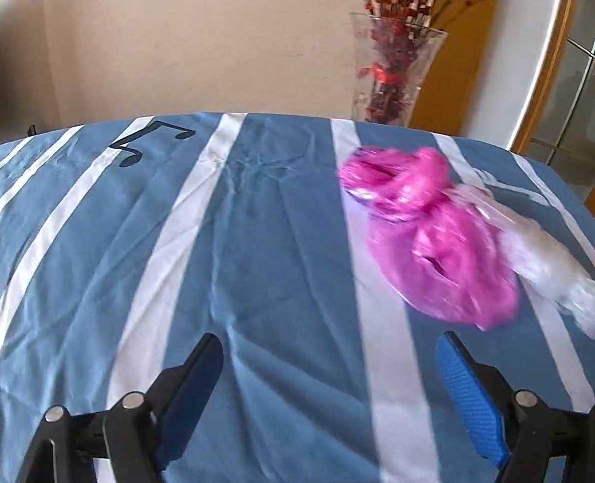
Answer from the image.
The distance from the camera to the blue striped bed located at 257,281 is 17.7 centimetres.
The distance from the camera to the pink bag located at 437,251 is 17.6 centimetres.
The distance from the camera to the white bag located at 558,276 is 13.9 centimetres.
The distance from the camera to the vase located at 389,70 is 35.8 centimetres.
The distance from the camera to pixel 310,456 is 10.9 centimetres.
The distance from the camera to pixel 281,246 is 19.8 centimetres.
Of pixel 214,96 and pixel 142,363, the one with the larger depth is pixel 214,96.
